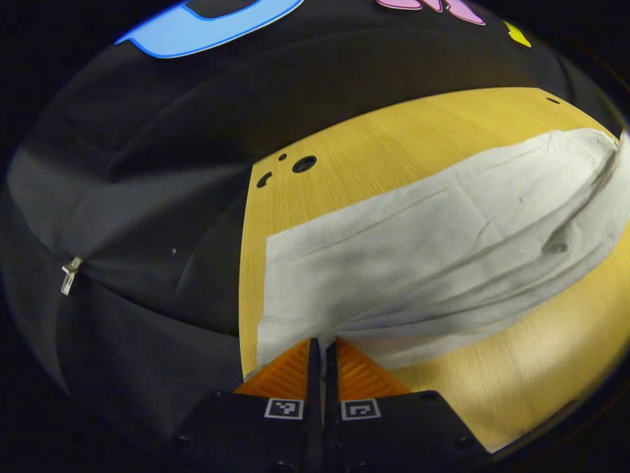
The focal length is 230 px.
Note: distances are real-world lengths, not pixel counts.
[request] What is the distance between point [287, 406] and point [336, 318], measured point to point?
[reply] About 144 millimeters, straight-line.
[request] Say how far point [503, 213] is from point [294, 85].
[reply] About 423 millimeters, straight-line.
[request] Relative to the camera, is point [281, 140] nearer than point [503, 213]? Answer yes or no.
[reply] No.
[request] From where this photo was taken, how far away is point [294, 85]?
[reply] Maybe 333 millimeters.
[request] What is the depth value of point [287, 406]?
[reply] Somewhere near 62 millimeters.
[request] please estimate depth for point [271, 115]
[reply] Roughly 397 millimeters.
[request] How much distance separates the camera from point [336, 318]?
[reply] Point [336, 318] sits about 202 millimeters away.
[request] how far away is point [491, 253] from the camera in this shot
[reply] 159 millimeters, roughly.
